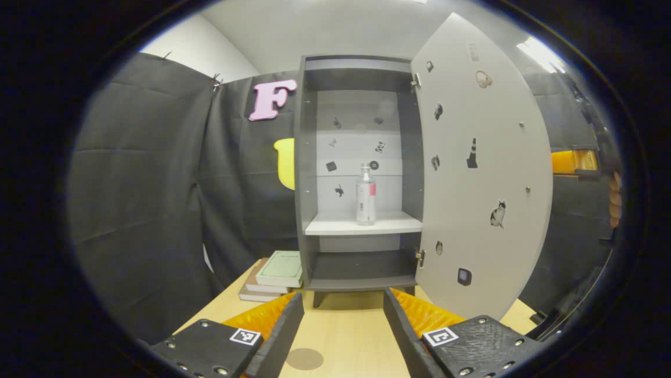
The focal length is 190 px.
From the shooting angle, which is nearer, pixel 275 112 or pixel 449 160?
pixel 449 160

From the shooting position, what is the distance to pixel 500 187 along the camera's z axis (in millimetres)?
204

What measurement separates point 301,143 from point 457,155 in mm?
406

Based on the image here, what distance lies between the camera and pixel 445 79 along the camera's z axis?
303 mm

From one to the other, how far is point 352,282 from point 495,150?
56.7 cm

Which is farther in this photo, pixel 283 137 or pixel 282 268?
pixel 283 137

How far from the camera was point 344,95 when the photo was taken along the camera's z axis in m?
0.778

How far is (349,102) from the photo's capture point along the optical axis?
0.779 meters

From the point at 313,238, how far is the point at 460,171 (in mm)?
537

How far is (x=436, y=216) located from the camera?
1.401ft

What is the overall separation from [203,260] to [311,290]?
791mm

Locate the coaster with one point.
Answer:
[305,358]

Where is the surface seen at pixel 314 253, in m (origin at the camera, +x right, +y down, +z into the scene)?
(-0.081, 0.277, 0.667)

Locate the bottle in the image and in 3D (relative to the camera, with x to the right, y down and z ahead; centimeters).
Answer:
(366,195), at (9.2, 2.3, 55.6)

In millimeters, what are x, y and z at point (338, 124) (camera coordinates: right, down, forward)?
(12, -324, 788)

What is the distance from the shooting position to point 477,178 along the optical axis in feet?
0.858

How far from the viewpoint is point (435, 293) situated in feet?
1.180

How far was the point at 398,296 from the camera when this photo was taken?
0.399 ft

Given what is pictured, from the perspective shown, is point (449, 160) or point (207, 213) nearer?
point (449, 160)
